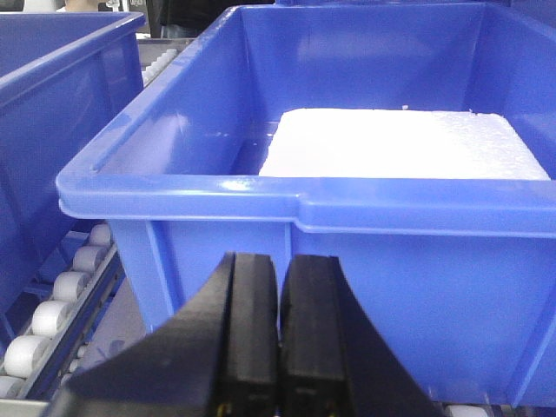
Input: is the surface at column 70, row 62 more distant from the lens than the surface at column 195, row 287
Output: Yes
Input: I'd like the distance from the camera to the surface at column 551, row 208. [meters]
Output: 0.167 meters
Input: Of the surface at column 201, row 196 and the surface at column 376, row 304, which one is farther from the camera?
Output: The surface at column 376, row 304
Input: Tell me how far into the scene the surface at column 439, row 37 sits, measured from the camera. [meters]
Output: 0.589 meters
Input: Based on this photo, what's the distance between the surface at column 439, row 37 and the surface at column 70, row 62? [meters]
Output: 0.465 meters
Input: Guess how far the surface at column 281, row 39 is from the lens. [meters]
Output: 0.613 meters
